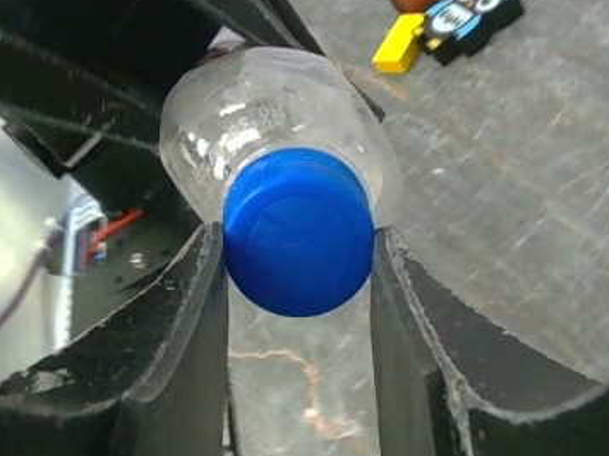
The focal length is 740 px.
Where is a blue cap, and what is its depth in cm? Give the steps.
Position in the image: (295, 208)
Endpoints: (225, 232), (373, 232)
Apparent size = 373 - 225 = 148 px
Real size ≈ 2.7 cm
Distance from the camera = focal length * real size / apparent size = 740 * 2.7 / 148 = 13.5 cm
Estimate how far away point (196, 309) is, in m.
0.099
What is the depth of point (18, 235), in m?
0.657
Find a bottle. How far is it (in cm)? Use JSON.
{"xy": [261, 162], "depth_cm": 14.4}
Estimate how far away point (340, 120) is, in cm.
18.4
